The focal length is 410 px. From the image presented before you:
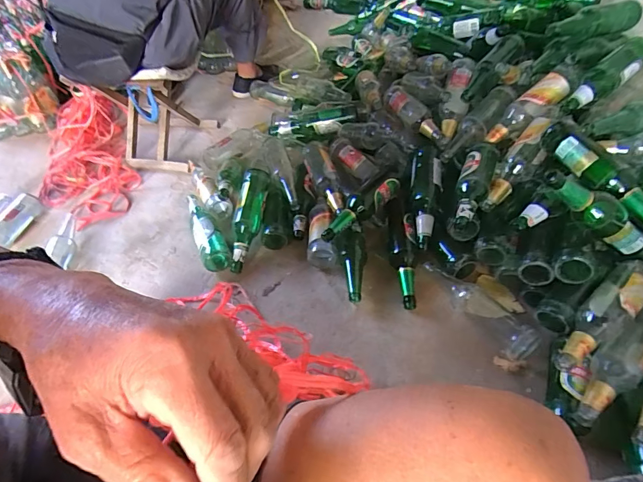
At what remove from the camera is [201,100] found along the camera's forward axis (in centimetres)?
152.1

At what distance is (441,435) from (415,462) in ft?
0.066

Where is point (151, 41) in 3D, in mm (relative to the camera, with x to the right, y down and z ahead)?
(-432, -504, 1044)

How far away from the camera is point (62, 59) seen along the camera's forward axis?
1005 mm

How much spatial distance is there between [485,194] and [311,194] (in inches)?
16.79

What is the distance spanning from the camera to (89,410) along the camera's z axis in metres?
0.175

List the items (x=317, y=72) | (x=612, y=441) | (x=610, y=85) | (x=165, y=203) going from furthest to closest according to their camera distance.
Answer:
(x=317, y=72) > (x=165, y=203) > (x=610, y=85) > (x=612, y=441)

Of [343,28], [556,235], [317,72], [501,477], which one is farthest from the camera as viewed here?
[343,28]

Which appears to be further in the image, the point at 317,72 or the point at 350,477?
the point at 317,72

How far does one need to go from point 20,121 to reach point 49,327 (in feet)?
5.372

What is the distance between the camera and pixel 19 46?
4.771ft

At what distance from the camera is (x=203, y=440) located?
162 mm

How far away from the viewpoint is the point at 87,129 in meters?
1.380

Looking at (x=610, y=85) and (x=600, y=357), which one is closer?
(x=600, y=357)

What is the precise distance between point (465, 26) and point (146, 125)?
1081 millimetres

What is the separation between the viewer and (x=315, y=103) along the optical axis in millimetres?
1370

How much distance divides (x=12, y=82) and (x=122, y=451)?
168.2cm

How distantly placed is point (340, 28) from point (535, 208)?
1.575 m

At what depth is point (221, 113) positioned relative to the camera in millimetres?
1489

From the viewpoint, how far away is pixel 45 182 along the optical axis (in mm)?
1260

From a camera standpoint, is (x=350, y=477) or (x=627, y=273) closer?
(x=350, y=477)

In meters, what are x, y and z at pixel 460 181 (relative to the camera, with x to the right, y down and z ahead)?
(0.305, -0.129, 0.909)

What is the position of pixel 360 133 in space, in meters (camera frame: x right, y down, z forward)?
(0.107, -0.293, 1.128)
